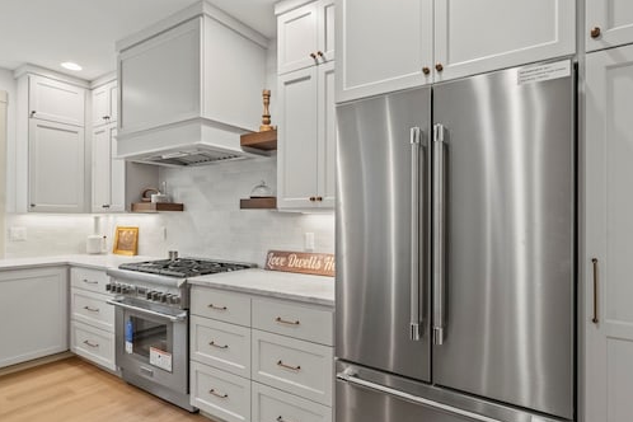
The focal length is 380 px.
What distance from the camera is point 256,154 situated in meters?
2.86

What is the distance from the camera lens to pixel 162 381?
263 centimetres

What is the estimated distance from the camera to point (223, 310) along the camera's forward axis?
2.29 m

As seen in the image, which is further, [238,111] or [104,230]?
[104,230]

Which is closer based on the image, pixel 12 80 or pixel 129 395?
pixel 129 395

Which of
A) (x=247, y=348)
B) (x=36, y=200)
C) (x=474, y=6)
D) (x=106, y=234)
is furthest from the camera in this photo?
(x=106, y=234)

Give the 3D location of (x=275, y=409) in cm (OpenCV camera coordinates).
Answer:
(-22, 108, 205)

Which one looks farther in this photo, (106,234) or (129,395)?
(106,234)

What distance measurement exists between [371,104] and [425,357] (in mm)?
1039

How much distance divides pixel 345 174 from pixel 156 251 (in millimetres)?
2758

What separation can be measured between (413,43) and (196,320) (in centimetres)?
201

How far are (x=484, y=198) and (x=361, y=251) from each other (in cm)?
54

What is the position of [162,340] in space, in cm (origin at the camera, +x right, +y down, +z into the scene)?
(-107, 90, 270)

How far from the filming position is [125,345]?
293 centimetres

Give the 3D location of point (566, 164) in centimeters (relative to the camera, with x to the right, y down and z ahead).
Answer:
(79, -15, 114)

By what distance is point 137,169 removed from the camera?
3679 millimetres

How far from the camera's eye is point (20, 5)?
267cm

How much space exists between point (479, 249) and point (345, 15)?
118 cm

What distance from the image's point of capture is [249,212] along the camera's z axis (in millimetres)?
3054

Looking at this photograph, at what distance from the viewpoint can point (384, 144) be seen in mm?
1534

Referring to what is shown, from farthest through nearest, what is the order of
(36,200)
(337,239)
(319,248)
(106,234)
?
(106,234), (36,200), (319,248), (337,239)

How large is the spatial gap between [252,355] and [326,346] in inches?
20.5

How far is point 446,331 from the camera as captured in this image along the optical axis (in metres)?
1.36
